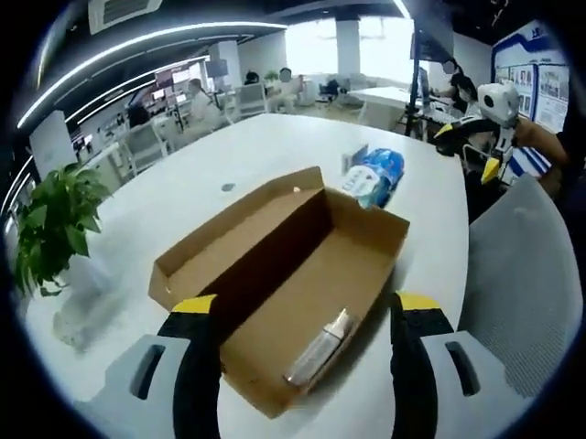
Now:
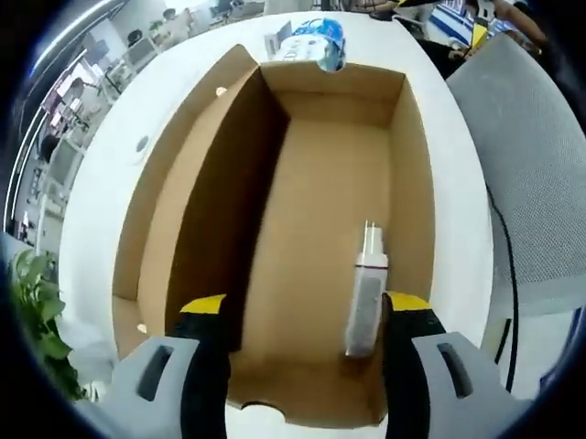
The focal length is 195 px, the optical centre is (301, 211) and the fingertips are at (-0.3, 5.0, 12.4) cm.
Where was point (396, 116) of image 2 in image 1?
[398, 249]
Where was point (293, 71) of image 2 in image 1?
[343, 200]
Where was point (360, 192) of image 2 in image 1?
[351, 290]
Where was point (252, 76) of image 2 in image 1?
[316, 194]
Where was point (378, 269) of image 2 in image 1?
[336, 338]
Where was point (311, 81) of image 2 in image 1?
[353, 210]
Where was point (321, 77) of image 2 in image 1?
[359, 210]
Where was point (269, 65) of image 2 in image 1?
[330, 190]
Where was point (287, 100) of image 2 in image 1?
[336, 214]
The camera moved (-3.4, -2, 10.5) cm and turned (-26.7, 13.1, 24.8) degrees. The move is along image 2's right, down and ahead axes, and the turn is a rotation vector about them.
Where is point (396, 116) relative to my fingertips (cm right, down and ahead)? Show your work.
In image 1: (398, 249)
Lens distortion: significant, but it mostly cancels in the depth
Without the rotation = (398, 249) rotated by (26.7, -13.1, -24.8) degrees = (339, 125)
Shift in x = 339 - 396 = -57 px
Pixels from centre = 339 - 301 = 38 px
Depth = (focal length * move right - pixels from centre * move ahead) / shift = (195 * (-3.4) - 38 * 10.5) / (-57) = (-663 - 399) / (-57) = -1062 / (-57) = 18.6 cm
Right of the camera: about 10.9 cm
Down from the camera: about -11.0 cm
Offset = (right, down, depth) - fingertips = (10.9, -11.0, 18.6) - (-0.3, 5.0, 12.4) = (11.2, -16.0, 6.2) cm
Would closing now pinch that exact spot? no
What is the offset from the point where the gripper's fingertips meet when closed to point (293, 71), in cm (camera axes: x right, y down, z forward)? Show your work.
In image 1: (343, 200)
Lens distortion: too large to triangulate
Depth by eye: about 16.0 cm
Right of the camera: about -0.8 cm
Down from the camera: about -14.3 cm
Offset = (right, down, depth) - fingertips = (-0.8, -14.3, 16.0) - (-0.3, 5.0, 12.4) = (-0.5, -19.3, 3.6) cm
Would closing now pinch that exact spot? no
